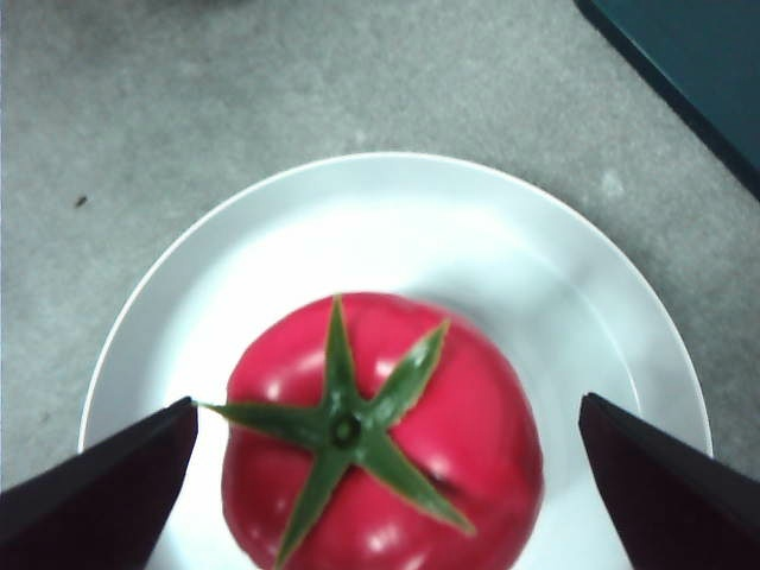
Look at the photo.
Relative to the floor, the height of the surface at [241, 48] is 0.0cm.
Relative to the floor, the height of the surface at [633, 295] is 1.6cm.
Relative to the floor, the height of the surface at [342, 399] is 6.8cm.
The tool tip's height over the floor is 5.5cm.
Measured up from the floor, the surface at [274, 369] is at 6.0cm.
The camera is 18.1cm above the floor.
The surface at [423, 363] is 6.8cm above the floor.
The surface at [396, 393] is 6.9cm above the floor.
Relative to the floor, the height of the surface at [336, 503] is 6.9cm.
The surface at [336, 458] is 7.0cm above the floor.
